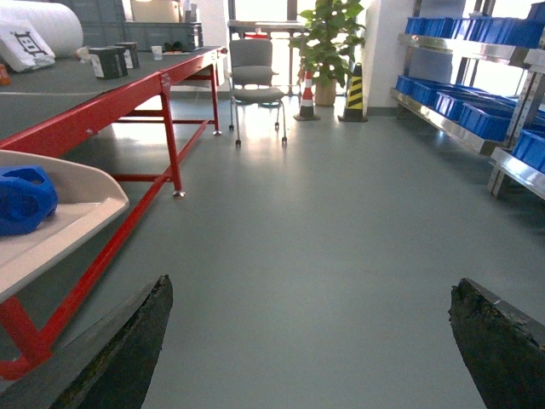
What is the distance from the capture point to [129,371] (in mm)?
76

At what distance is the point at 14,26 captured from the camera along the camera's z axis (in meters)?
1.841

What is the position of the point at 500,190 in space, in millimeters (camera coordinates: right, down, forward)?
(1586, -146, 2419)

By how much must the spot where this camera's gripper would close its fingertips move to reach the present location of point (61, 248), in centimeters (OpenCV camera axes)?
(-17.2, 0.5, 15.5)

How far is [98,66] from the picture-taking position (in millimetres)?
1592

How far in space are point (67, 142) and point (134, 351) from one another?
3.962 feet

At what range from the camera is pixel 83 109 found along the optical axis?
116.1 cm

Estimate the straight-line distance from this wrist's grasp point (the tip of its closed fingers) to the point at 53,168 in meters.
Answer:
0.308

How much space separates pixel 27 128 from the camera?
96.9cm

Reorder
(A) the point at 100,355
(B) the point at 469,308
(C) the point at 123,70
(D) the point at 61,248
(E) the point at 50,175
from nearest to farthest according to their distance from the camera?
(A) the point at 100,355 → (B) the point at 469,308 → (D) the point at 61,248 → (E) the point at 50,175 → (C) the point at 123,70

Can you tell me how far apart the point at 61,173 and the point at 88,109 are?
1.048 meters

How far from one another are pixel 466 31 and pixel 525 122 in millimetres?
912

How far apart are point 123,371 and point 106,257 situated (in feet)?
5.441

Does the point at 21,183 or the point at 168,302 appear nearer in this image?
the point at 168,302

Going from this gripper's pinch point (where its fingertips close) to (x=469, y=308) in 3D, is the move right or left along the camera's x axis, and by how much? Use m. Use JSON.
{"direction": "right", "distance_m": 0.041}

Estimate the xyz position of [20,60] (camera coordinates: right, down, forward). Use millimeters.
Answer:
(-1344, -788, 1780)

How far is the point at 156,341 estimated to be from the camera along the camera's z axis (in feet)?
0.292

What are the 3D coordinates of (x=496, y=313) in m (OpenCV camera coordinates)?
(0.052, 0.024, 0.081)

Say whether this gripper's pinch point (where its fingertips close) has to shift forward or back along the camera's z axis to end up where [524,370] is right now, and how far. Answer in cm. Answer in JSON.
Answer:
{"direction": "back", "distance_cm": 3.0}

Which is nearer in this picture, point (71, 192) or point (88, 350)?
point (88, 350)

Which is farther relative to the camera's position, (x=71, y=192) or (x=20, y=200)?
(x=71, y=192)

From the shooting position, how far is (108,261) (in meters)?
1.556

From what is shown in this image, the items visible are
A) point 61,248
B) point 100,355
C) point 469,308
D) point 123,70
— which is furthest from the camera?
point 123,70

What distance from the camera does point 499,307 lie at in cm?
8.3

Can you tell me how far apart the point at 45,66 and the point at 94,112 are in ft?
3.810

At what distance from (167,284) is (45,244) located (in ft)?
0.685

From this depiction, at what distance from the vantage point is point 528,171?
75.44 inches
